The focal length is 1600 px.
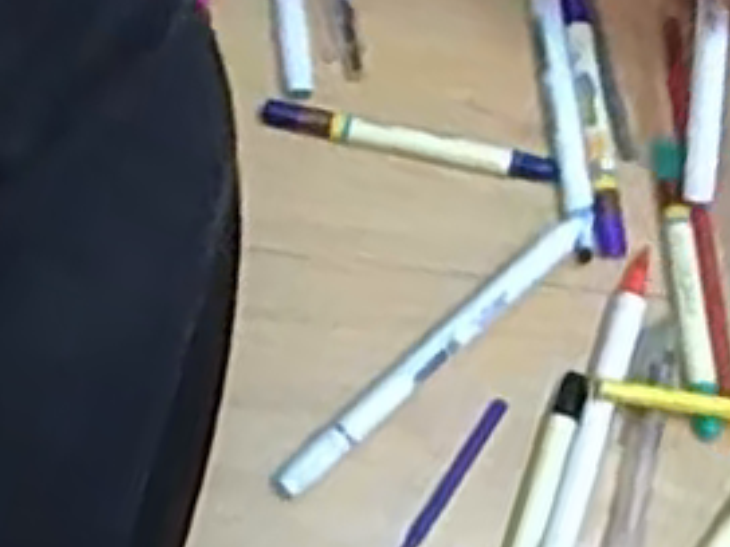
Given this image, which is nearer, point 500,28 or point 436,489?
point 436,489

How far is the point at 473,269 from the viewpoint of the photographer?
583mm

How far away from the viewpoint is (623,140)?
605mm

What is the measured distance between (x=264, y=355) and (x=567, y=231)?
0.12 metres

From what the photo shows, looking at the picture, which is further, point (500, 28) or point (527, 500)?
point (500, 28)

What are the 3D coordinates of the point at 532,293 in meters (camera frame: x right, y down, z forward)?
(0.059, 0.007, 0.580)

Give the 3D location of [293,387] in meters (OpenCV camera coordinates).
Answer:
(-0.025, 0.039, 0.555)

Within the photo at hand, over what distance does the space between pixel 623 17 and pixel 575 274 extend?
0.11 m

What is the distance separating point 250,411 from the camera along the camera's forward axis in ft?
1.80

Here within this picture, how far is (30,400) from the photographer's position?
1.351 ft

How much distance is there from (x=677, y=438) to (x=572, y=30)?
156 mm

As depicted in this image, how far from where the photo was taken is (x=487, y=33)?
0.61 meters

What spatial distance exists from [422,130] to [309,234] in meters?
0.06

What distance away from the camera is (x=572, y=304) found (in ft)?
1.91

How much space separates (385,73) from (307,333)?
0.349ft

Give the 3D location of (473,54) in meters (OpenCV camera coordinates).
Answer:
(0.041, -0.083, 0.610)

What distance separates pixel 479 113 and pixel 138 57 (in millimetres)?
206

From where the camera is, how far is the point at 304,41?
0.60 metres

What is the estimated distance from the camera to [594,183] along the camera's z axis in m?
0.59

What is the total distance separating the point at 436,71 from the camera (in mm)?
604
